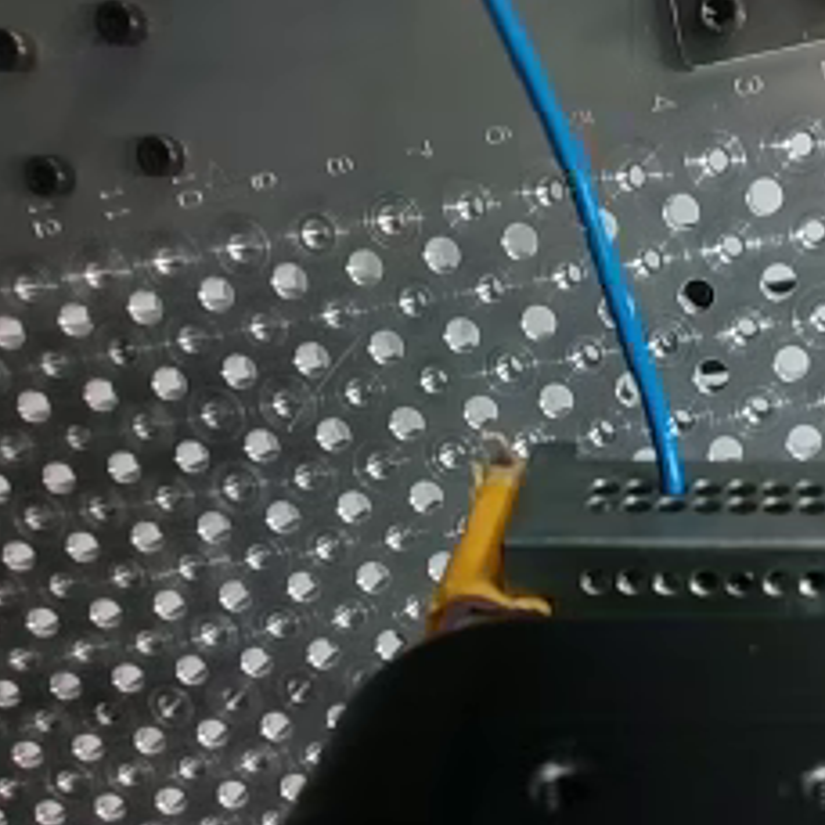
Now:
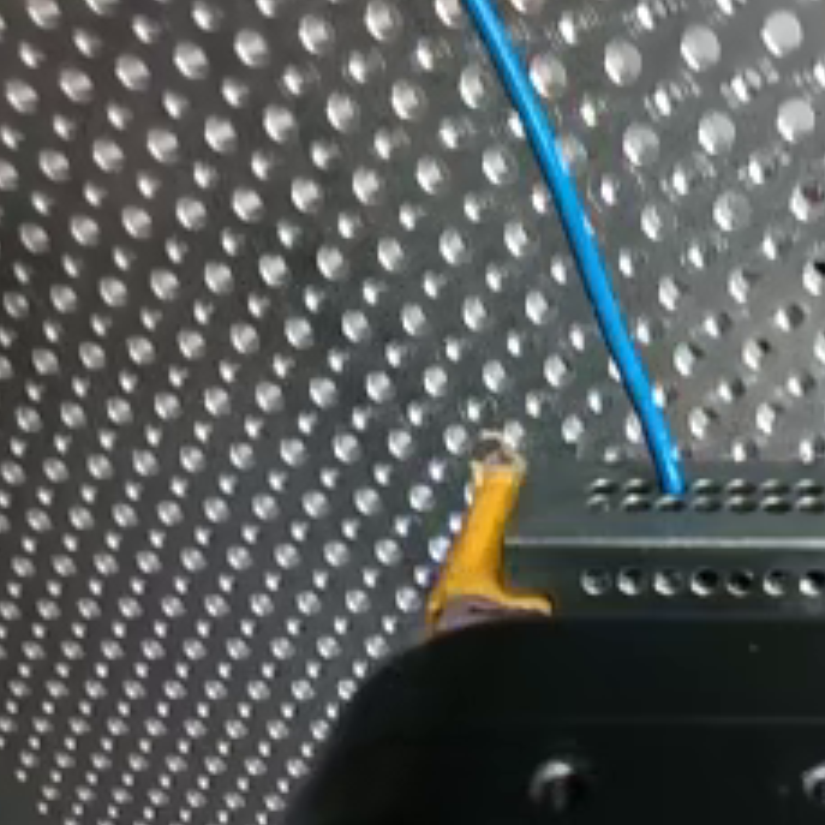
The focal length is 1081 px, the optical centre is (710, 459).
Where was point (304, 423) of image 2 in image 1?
out of view
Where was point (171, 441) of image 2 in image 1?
out of view
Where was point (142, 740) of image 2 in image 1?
out of view
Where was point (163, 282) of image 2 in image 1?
out of view
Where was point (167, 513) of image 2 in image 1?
out of view
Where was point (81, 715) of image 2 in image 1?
out of view
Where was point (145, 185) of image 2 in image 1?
out of view
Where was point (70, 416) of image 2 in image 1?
out of view
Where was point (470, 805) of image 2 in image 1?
on the gripper
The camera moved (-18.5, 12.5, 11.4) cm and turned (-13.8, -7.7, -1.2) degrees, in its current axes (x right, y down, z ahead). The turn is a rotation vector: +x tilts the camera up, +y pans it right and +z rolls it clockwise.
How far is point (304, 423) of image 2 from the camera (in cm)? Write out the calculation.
Match in image 1: out of view, so can't triangulate
Estimated depth ~ 34.8 cm
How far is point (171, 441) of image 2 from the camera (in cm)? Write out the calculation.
Match in image 1: out of view, so can't triangulate
Estimated depth ~ 36.3 cm
